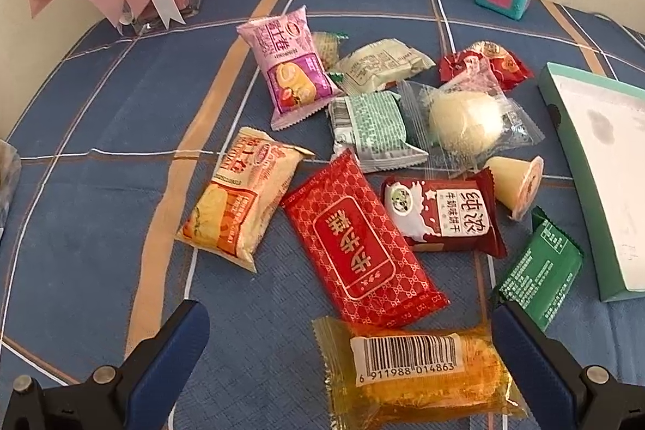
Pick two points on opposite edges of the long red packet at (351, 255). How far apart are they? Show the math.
Physical size ≈ 5.4 cm
Endpoints: (319, 277), (395, 227)
Size in pixels = √((395 − 319)² + (277 − 227)²) = 91 px
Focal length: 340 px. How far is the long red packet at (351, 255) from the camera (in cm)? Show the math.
Depth = focal length × physical size / size in pixels = 340 × 5.4 / 91 = 20.2 cm
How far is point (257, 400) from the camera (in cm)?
16.4
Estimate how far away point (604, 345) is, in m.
0.165
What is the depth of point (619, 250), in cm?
19.8
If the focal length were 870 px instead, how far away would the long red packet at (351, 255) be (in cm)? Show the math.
Depth = focal length × physical size / size in pixels = 870 × 5.4 / 91 = 51.6 cm
